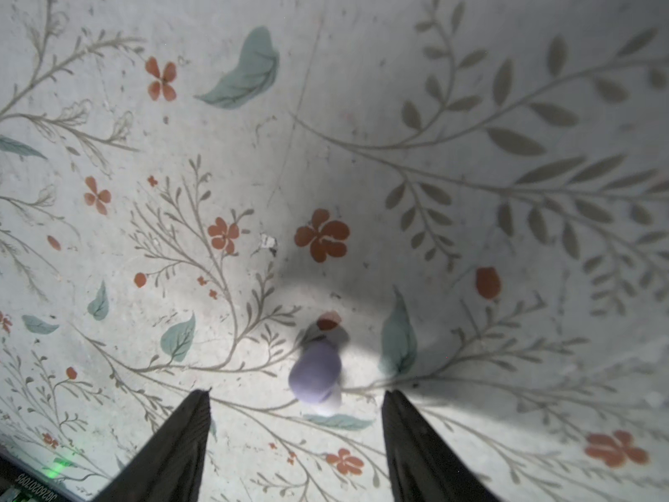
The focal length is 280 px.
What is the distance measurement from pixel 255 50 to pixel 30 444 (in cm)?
32.8

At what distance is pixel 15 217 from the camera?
0.12 meters

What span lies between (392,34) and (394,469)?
11.3 centimetres

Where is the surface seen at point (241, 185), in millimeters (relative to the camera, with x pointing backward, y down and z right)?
(-89, -20, -31)

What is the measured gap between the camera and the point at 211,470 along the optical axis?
15.1 centimetres

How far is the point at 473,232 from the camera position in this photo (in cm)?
8.2

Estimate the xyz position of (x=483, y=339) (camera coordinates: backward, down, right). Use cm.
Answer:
(-9.2, 2.5, 4.4)

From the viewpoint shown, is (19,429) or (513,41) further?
(19,429)

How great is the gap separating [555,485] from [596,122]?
0.11m

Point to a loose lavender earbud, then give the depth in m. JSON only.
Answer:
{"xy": [314, 375], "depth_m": 0.100}

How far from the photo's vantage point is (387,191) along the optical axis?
8.2 cm

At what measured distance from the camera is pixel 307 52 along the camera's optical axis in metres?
0.07

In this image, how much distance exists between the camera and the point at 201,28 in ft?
0.24

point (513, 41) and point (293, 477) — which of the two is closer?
point (513, 41)

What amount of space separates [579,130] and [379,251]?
0.168ft

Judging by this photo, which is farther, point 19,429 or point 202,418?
point 19,429

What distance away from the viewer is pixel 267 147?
8.3 centimetres

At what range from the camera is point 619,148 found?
0.230ft
